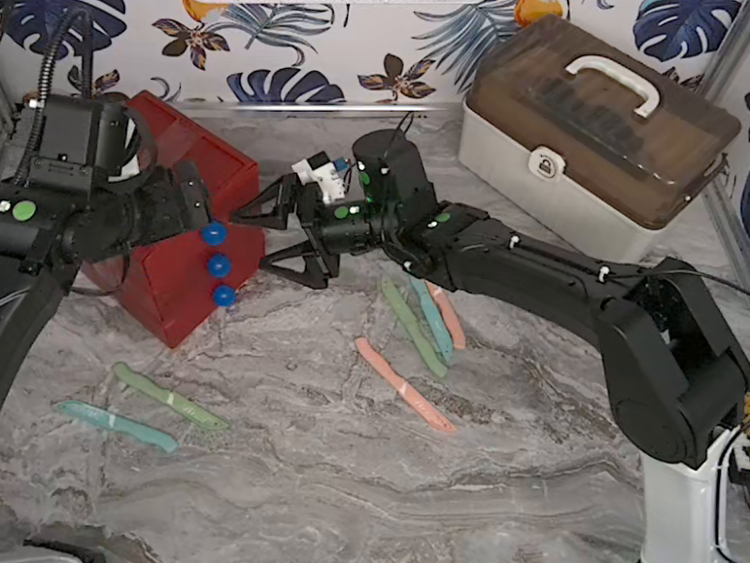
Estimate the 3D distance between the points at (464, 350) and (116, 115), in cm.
59.2
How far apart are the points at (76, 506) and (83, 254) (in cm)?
47.2
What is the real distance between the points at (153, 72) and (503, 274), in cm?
78.9
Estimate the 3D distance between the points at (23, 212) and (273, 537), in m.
0.521
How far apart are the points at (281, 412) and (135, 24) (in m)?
0.643
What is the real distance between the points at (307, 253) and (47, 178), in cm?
32.0
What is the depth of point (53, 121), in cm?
55.3
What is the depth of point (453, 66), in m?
1.216
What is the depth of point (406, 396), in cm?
92.2
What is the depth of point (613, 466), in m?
0.868
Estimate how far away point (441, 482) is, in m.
0.857
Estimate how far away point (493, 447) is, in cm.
88.5
